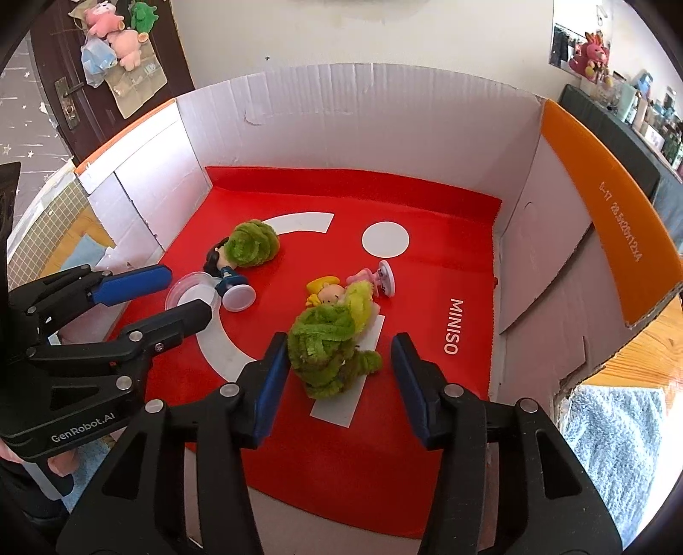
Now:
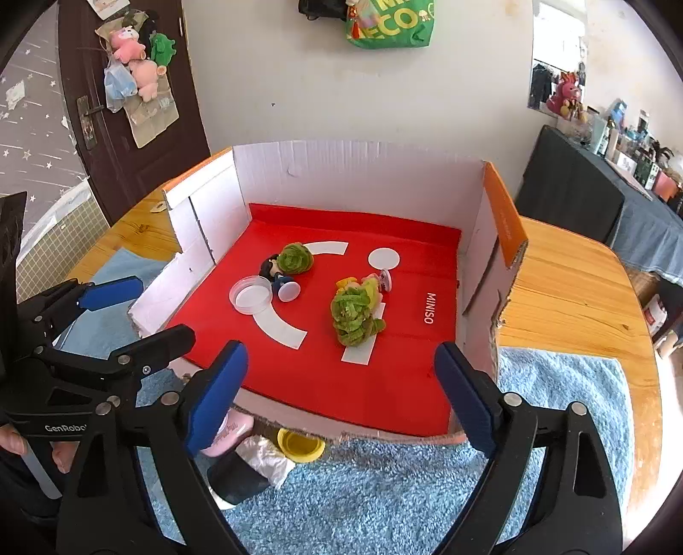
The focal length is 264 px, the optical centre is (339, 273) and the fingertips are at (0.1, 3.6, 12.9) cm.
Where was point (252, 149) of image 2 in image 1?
[198, 95]
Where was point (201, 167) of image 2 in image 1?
[130, 131]
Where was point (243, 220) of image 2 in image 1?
[201, 189]
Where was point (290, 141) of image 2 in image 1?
[244, 76]
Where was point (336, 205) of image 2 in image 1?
[317, 160]
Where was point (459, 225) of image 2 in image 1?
[498, 192]
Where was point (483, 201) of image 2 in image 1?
[540, 157]
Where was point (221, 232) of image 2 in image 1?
[168, 210]
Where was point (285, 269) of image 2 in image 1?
[235, 261]
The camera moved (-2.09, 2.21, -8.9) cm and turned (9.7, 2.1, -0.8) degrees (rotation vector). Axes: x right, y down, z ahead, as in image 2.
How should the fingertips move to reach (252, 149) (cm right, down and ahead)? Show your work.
Match in image 1: (198, 95)
Lens distortion: too large to triangulate
Estimated depth ≈ 26.3 cm
Right of the camera ≈ -9.8 cm
Down from the camera ≈ -14.0 cm
Offset = (right, down, depth) − fingertips = (-9.8, -14.0, 26.3) − (0.1, 3.6, 12.9) = (-9.9, -17.6, 13.4) cm
Between the fingers? no
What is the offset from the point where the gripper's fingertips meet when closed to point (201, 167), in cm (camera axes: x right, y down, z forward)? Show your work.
Match in image 1: (130, 131)
Lens distortion: too large to triangulate
Estimated depth ≈ 22.9 cm
Right of the camera ≈ -14.1 cm
Down from the camera ≈ -10.8 cm
Offset = (right, down, depth) − fingertips = (-14.1, -10.8, 22.9) − (0.1, 3.6, 12.9) = (-14.2, -14.4, 10.0) cm
Between the fingers? no
